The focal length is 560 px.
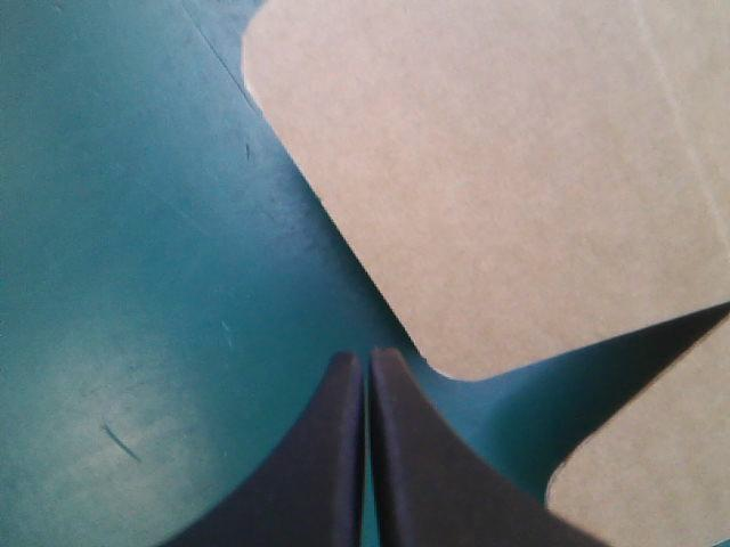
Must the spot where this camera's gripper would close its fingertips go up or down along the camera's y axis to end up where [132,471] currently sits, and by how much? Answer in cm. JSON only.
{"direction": "down", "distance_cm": 5.1}

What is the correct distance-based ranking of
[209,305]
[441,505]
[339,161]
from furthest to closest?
1. [209,305]
2. [339,161]
3. [441,505]

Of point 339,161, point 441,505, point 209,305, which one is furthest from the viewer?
point 209,305

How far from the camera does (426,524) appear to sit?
0.199ft

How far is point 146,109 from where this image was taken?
0.705ft

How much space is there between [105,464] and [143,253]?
0.08 m

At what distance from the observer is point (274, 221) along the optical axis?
21.6cm

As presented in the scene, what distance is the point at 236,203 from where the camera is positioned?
21.5 centimetres

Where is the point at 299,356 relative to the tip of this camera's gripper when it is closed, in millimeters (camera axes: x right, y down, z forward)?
(-25, 11, 94)

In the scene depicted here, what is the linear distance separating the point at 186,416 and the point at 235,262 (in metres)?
0.06

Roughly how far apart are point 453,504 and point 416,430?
19 millimetres

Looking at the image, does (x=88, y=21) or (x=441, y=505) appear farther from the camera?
(x=88, y=21)

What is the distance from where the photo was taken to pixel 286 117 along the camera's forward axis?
0.15m

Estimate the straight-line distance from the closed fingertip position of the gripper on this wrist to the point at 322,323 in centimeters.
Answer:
9.6

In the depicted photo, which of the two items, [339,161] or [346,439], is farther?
[339,161]

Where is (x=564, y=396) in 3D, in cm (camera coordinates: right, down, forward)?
(7.8, 5.8, 21.9)

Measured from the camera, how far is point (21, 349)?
0.683ft

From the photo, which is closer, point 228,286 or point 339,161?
point 339,161

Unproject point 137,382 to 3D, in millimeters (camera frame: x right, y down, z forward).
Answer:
(-82, 51, 210)

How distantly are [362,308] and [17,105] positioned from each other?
0.15m

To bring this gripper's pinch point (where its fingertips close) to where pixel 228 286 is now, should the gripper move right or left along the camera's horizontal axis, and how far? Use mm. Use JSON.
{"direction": "left", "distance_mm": 51}

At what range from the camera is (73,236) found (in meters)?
0.21

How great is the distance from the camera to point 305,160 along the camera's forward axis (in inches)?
6.12

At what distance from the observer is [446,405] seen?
21.6cm

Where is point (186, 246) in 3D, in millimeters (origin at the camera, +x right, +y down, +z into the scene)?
(-66, 0, 213)

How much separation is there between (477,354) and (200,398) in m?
0.11
